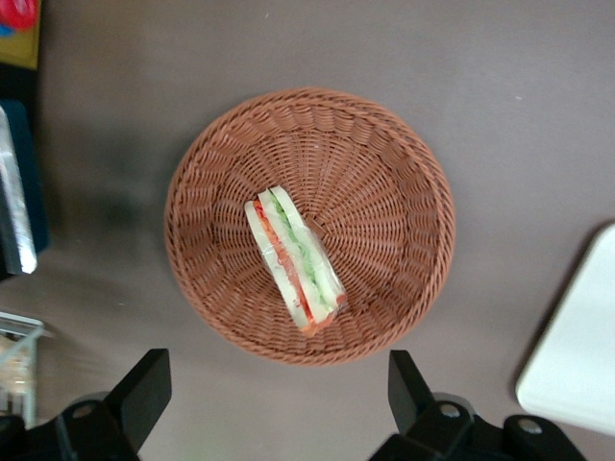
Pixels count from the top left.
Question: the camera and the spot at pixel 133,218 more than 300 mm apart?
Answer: Yes

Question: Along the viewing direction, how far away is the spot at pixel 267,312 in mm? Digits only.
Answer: 446

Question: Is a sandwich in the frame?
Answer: Yes

